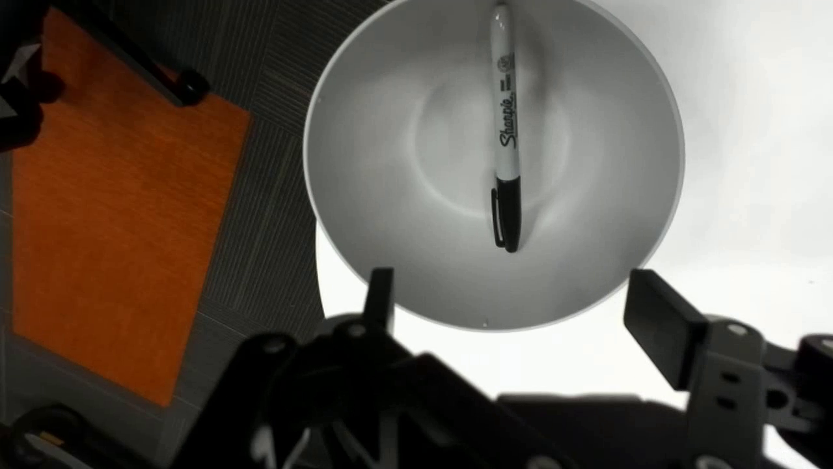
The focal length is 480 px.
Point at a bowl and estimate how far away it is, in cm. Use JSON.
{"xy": [364, 163], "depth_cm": 26.4}
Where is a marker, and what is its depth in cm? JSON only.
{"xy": [509, 153], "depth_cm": 24.9}
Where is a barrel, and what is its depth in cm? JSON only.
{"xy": [503, 78], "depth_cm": 23.0}
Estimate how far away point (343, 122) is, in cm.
24.1
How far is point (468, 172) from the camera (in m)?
0.286
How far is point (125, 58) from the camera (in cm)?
101.9
